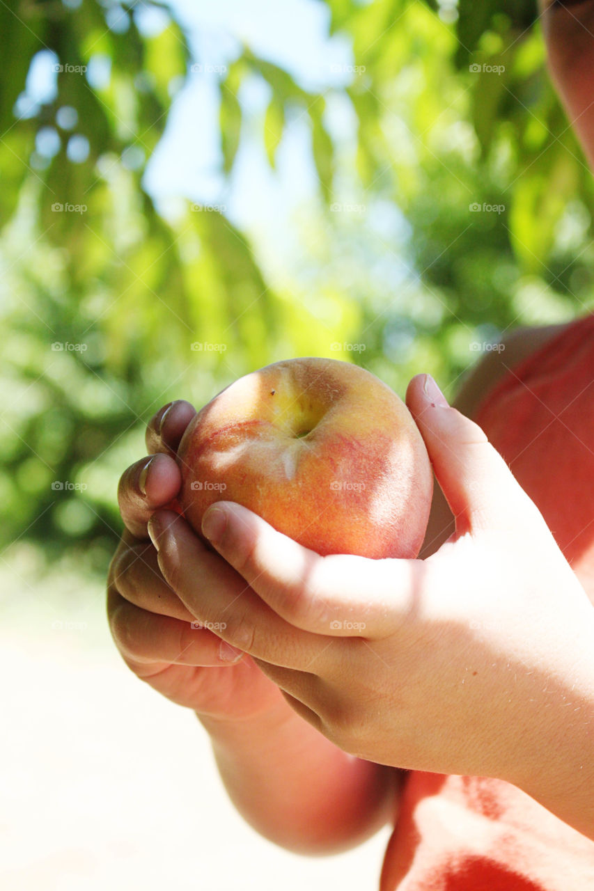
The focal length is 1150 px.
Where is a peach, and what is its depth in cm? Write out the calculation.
Pixel: (312, 459)
Endpoints: (189, 425), (432, 491)
Apparent size = √((432 − 189)² + (491 − 425)²) = 252 px
True size ≈ 7.2 cm
Distance from the camera = focal length × true size ÷ apparent size = 1150 × 7.2 ÷ 252 = 32.9 cm
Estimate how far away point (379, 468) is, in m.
0.325
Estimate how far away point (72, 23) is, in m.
0.476
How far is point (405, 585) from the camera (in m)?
0.290
